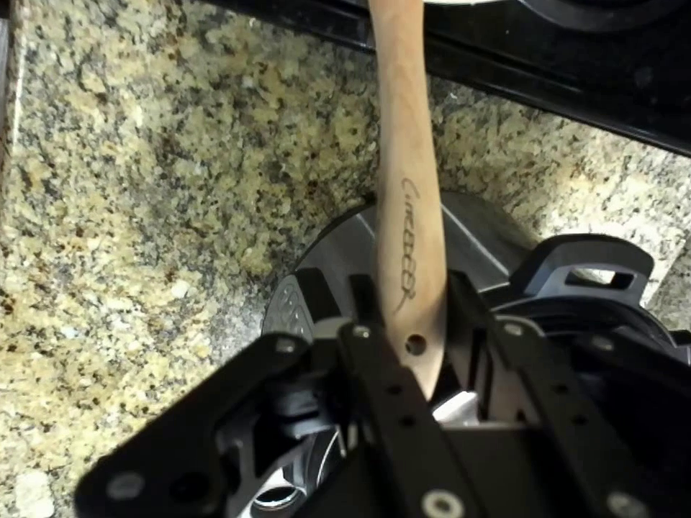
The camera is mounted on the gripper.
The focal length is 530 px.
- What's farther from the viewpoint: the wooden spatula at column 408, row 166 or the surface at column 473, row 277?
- That's the surface at column 473, row 277.
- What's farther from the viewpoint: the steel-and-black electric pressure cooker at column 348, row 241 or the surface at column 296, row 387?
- That's the steel-and-black electric pressure cooker at column 348, row 241.
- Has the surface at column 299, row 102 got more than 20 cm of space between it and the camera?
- Yes
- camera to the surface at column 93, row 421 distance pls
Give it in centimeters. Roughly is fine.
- 45 cm.
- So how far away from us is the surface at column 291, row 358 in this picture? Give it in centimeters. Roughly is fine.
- Approximately 12 cm.
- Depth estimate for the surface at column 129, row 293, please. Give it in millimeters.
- Looks like 409 mm.
